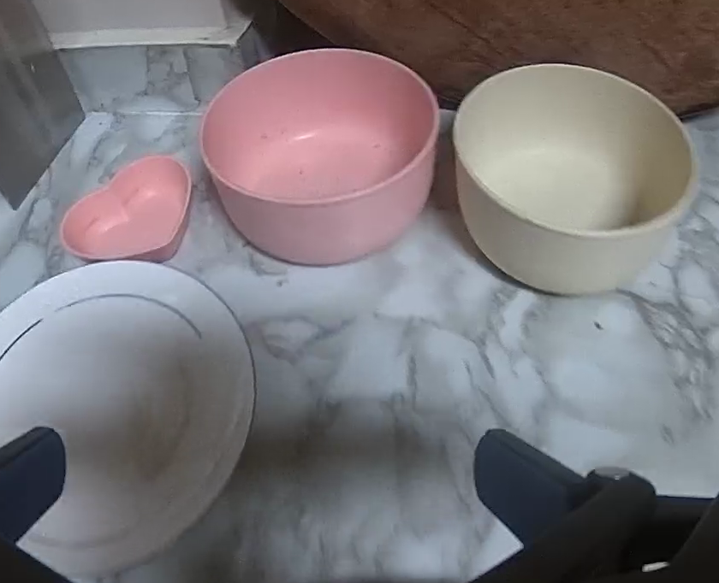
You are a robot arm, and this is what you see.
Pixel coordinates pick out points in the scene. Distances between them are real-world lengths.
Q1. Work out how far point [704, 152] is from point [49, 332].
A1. Approx. 37.9 cm.

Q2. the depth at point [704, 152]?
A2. Approx. 33.4 cm.

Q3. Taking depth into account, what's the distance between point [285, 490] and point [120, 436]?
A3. Approx. 7.9 cm.

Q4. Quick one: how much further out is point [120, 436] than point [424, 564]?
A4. Approx. 3.8 cm.

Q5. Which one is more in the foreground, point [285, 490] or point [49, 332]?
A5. Point [285, 490].

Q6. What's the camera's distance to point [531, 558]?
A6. Approx. 7.1 cm.

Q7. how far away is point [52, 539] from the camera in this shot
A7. Approx. 23.3 cm.

